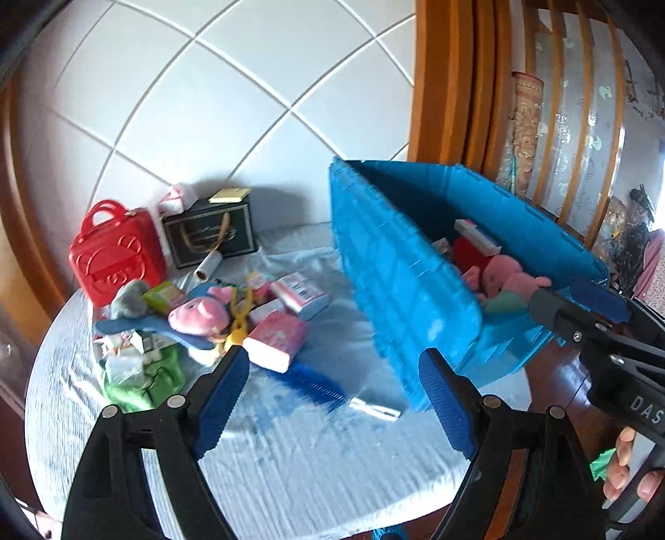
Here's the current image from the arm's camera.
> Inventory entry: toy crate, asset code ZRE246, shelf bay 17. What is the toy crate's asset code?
The toy crate's asset code is ZRE246.
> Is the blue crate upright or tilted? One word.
Tilted
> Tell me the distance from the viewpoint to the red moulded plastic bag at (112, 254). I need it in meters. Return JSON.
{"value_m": 0.499}
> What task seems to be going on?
Toys and small items seem to be being moved between the blue crate and the table.
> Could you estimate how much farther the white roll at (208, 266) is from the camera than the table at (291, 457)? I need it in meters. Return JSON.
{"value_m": 0.339}
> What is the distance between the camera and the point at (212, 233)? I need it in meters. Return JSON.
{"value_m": 0.699}
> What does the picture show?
A gripper with black jaws is in front of a cloth-covered round table holding a tilted blue crate, a red bag, plush toys and other small items.
